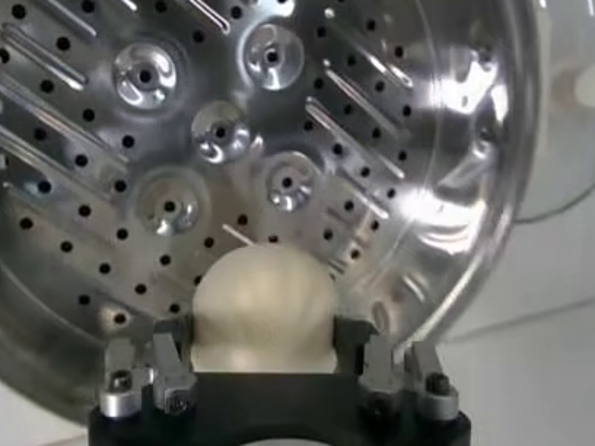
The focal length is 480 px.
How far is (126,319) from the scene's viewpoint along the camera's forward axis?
0.279 m

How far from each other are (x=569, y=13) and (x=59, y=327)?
0.554m

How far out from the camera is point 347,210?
31.4 cm

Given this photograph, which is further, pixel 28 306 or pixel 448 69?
pixel 448 69

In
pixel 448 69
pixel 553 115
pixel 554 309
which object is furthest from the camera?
pixel 554 309

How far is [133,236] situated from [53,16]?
0.123 meters

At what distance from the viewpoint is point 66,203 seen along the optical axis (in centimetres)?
25.0

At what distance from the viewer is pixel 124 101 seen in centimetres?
24.6

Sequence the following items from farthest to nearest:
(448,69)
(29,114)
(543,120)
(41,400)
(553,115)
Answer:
(553,115) > (448,69) > (543,120) > (29,114) > (41,400)

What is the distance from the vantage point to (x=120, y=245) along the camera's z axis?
0.874 ft

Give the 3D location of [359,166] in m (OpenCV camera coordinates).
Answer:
(0.038, -0.036, 0.308)

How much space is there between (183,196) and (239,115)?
0.057 meters

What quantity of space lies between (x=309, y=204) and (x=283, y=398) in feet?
0.543

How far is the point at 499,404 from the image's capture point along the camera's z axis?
0.459 meters

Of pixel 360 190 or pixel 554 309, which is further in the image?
pixel 554 309

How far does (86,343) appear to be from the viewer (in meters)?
0.264

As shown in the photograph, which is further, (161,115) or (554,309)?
(554,309)

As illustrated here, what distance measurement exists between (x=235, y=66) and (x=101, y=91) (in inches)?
2.93

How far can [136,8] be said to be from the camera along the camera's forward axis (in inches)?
9.30

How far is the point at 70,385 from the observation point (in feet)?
0.701

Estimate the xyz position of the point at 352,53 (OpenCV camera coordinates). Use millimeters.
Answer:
(31, -100, 286)

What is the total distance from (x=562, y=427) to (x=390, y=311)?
24.0 centimetres

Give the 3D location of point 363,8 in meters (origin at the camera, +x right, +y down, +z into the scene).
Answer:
(0.038, -0.125, 0.281)
